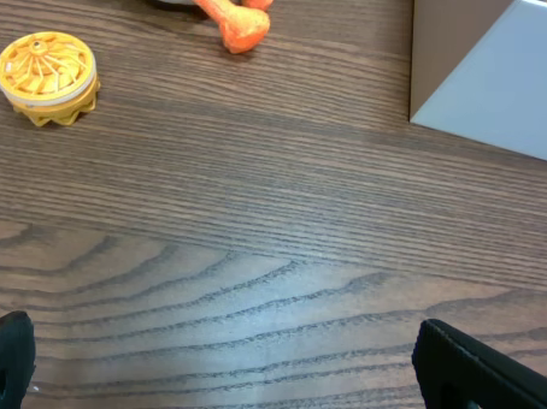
Relative to my fingers, the round yellow toy at (47, 78) is on my left.
Aiming the end effector at the round yellow toy at (47, 78) requires, in the camera image, a move up.
In the gripper's forward direction, the gap from the tips to the round yellow toy at (47, 78) measures 13.6 cm.
